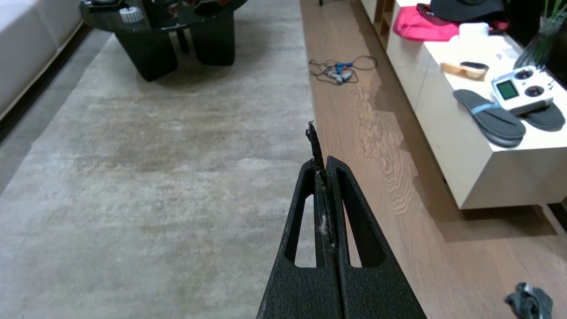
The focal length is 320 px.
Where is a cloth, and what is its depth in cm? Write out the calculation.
Position in the image: (530, 309)
Edges: (518, 317), (552, 302)
Apparent size = sqrt((552 - 518)^2 + (317 - 302)^2) = 37 px
Actual size: about 10.6 cm
Depth = focal length * actual size / apparent size = 320 * 10.6 / 37 = 91.7 cm
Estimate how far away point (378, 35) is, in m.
2.079
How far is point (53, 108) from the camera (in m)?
1.782
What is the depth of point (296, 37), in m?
2.218
